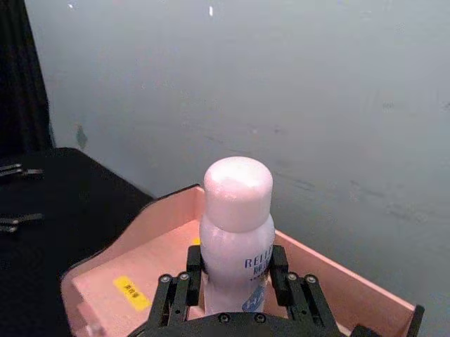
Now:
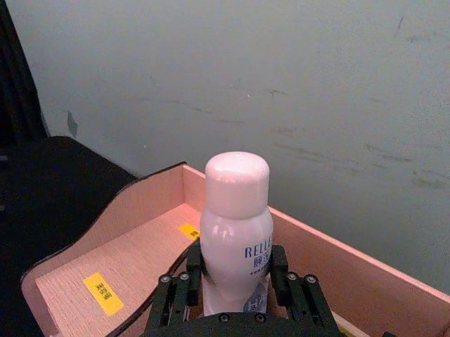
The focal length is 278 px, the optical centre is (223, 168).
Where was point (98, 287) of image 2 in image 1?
[126, 287]
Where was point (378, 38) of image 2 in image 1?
[362, 100]
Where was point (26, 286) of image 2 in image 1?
[65, 284]
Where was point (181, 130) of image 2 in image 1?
[191, 153]
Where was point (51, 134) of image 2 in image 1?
[58, 145]
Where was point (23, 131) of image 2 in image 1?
[31, 140]
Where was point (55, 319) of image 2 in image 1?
[94, 312]
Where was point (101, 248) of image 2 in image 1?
[125, 255]
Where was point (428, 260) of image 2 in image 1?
[396, 277]
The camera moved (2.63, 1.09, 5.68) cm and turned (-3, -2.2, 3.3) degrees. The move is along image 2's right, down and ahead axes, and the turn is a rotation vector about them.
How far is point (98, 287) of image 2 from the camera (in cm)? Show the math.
In image 1: (126, 287)
Lens distortion: small
Without the rotation = (126, 287) rotated by (3, 2.2, -3.3) degrees = (146, 274)
Parallax in x = 146 - 98 = 48 px
Pixels from centre = 146 - 223 = -77 px
Depth = (focal length * move right - pixels from centre * move ahead) / parallax = (278 * 2.63 - (-77) * 5.68) / 48 = (731.14 - (-437.36)) / 48 = 1168.5 / 48 = 24.3 cm
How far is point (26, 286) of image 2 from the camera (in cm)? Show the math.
In image 1: (65, 284)
Lens distortion: small
Without the rotation = (65, 284) rotated by (3, 2.2, -3.3) degrees = (88, 273)
Parallax in x = 88 - 26 = 62 px
Pixels from centre = 88 - 223 = -135 px
Depth = (focal length * move right - pixels from centre * move ahead) / parallax = (278 * 2.63 - (-135) * 5.68) / 62 = (731.14 - (-766.8)) / 62 = 1497.94 / 62 = 24.2 cm
